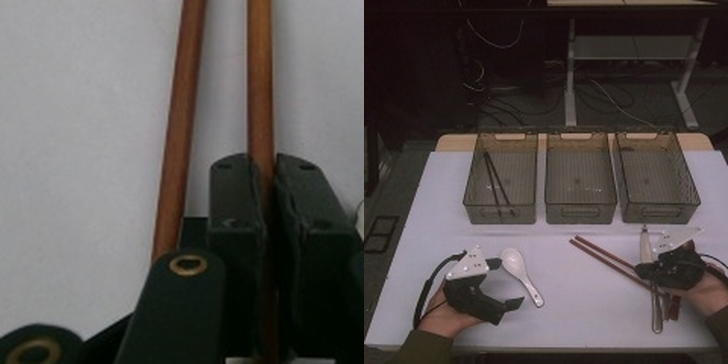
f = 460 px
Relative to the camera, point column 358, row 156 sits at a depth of 113mm.
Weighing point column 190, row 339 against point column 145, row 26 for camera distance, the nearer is point column 190, row 339.
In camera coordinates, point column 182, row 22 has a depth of 126mm.
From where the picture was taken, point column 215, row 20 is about 129mm away.
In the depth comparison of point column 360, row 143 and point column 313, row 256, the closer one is point column 313, row 256.
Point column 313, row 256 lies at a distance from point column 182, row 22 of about 80mm.
